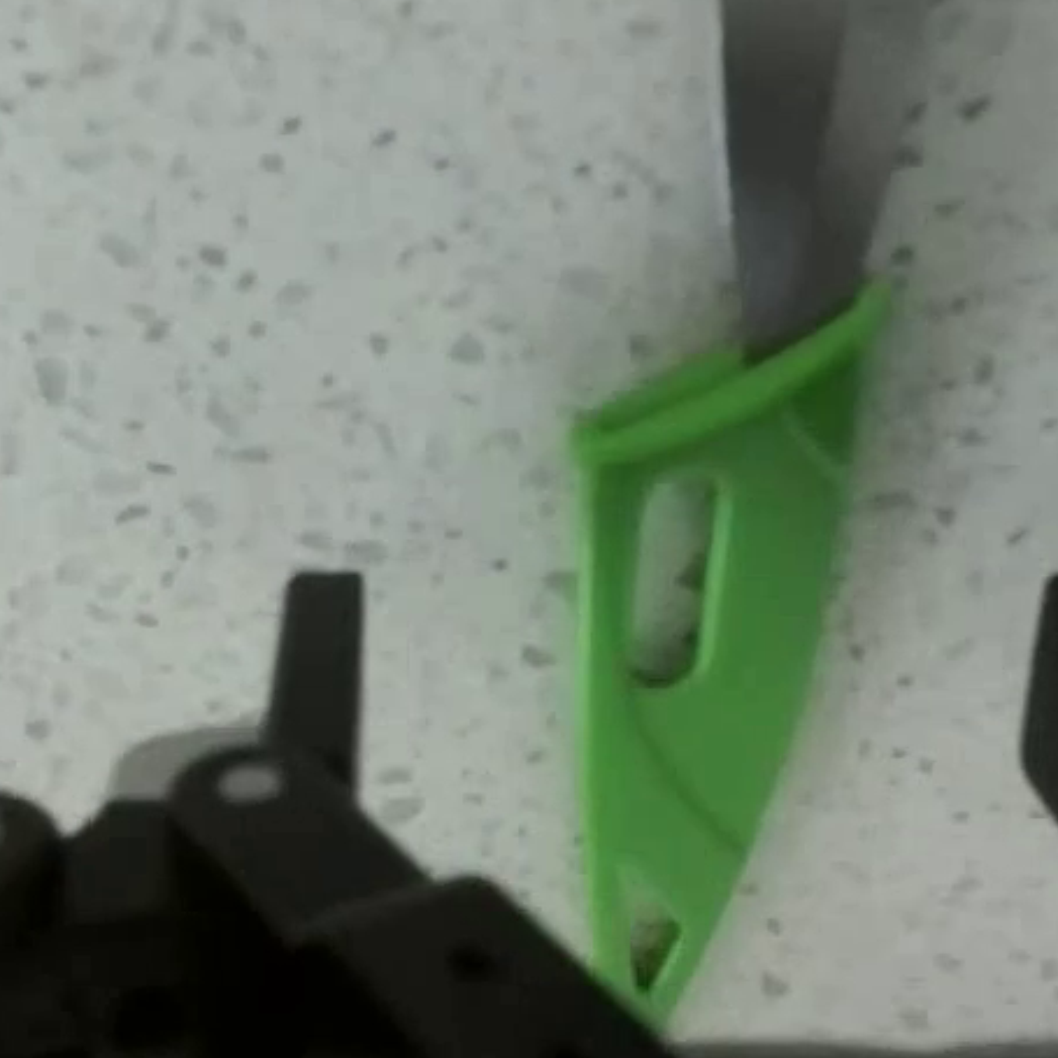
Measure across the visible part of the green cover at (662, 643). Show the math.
Physical span ≈ 2.6 cm
Endpoints: (581, 630), (812, 667)
Apparent span = √((812 - 581)² + (667 - 630)²) = 234 px
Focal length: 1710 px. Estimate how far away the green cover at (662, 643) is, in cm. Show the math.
Depth = focal length × physical span / apparent span = 1710 × 2.6 / 234 = 19.0 cm
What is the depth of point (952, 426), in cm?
17.1
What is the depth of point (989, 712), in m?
0.190
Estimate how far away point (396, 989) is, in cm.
9.2
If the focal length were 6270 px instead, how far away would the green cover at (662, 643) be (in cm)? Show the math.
Depth = focal length × physical span / apparent span = 6270 × 2.6 / 234 = 69.7 cm
